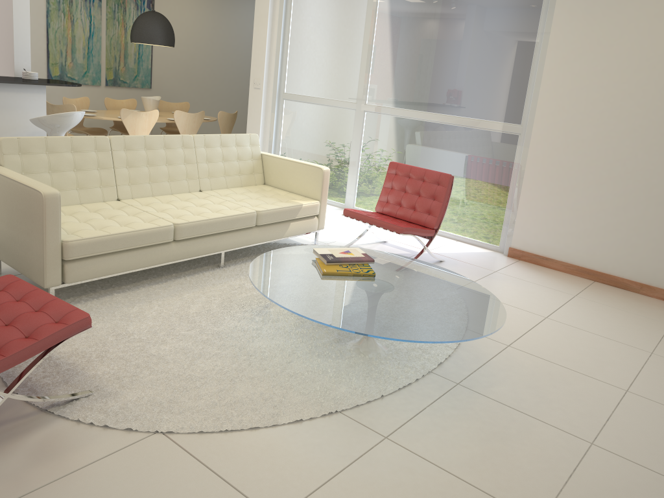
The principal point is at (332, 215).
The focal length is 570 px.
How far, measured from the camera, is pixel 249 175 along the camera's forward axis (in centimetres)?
546

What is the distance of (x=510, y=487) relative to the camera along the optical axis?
2335mm

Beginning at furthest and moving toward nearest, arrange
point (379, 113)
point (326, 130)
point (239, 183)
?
point (326, 130) → point (379, 113) → point (239, 183)

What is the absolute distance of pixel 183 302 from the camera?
3.77 meters

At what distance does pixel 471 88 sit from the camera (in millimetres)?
5763

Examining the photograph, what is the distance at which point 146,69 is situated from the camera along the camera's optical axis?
373 inches

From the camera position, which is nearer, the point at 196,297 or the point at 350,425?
the point at 350,425

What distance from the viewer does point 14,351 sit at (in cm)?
230

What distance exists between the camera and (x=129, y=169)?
4.50 m

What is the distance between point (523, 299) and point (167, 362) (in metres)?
2.81

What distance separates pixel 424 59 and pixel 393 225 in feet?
7.23

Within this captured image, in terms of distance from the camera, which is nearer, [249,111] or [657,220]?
[657,220]

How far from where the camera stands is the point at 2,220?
3638 millimetres

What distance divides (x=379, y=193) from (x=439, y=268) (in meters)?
2.96

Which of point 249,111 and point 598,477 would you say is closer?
point 598,477

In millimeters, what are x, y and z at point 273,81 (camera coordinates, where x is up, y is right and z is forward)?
(1717, -745, 7371)

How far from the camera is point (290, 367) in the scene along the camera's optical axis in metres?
3.09

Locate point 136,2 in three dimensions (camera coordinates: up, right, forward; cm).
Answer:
(336, -309, 908)

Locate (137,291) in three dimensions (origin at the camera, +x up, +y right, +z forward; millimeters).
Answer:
(-512, -1303, 3851)

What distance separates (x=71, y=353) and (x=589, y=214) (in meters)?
4.31

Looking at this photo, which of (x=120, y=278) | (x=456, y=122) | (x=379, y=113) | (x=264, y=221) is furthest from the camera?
(x=379, y=113)

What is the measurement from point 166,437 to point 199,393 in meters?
0.34

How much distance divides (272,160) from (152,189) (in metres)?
1.28
